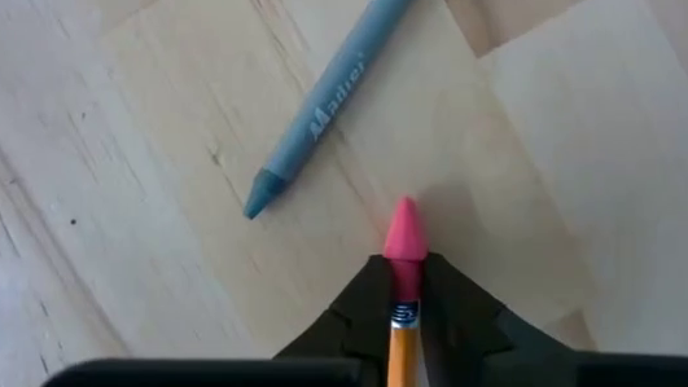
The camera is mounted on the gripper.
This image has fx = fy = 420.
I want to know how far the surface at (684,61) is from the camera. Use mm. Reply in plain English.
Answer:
The distance from the camera to the surface at (684,61) is 89 millimetres.
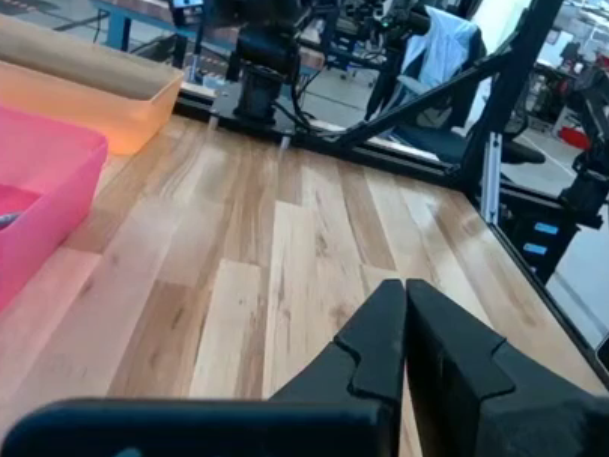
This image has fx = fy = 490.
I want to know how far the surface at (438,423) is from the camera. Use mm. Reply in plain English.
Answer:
The distance from the camera to the surface at (438,423) is 78 millimetres.
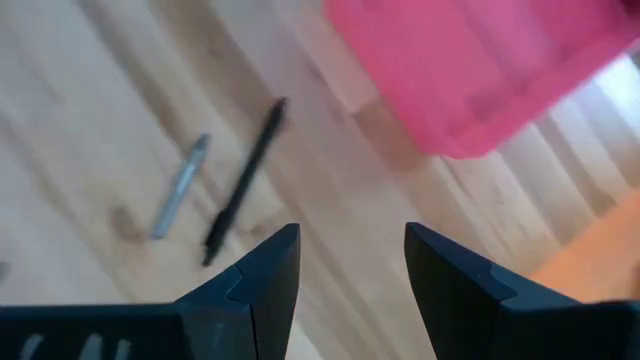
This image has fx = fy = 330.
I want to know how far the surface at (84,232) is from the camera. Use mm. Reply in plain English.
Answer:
The distance from the camera to the surface at (84,232) is 246 millimetres.
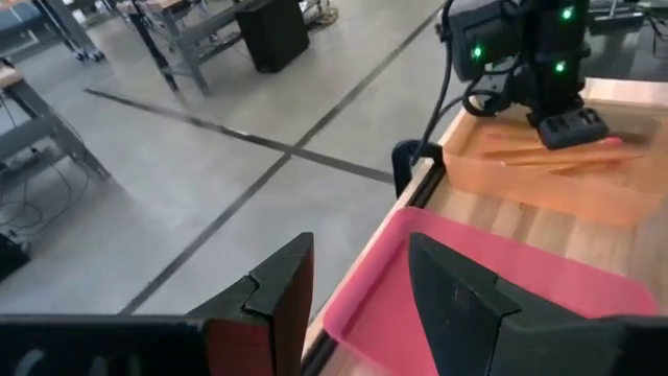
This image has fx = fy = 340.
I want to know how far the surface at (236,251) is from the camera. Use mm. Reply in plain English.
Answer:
The distance from the camera to the surface at (236,251) is 1838 millimetres.
